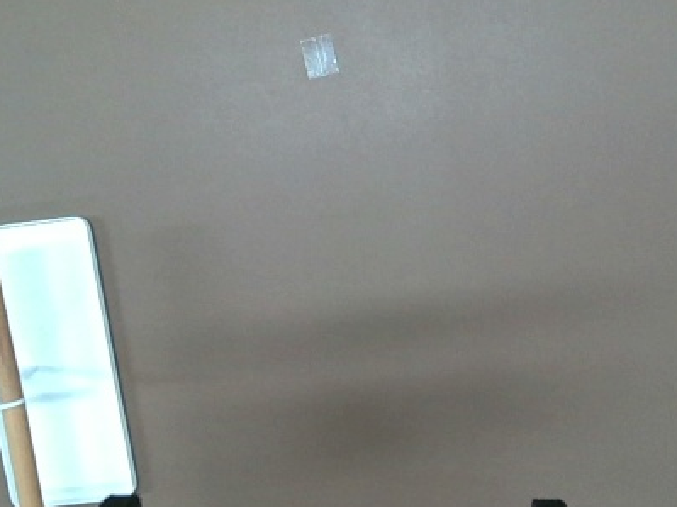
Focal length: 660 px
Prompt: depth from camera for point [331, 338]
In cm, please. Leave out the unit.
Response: 53.8

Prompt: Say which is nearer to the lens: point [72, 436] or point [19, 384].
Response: point [19, 384]

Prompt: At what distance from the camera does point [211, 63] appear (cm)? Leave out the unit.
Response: 51.9

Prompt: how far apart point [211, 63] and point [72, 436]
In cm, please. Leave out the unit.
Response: 32.8

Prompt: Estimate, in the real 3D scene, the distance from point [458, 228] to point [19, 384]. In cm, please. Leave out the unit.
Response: 33.6

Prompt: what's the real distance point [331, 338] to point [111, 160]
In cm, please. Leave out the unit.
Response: 22.6

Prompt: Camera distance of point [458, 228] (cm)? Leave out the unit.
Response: 51.9

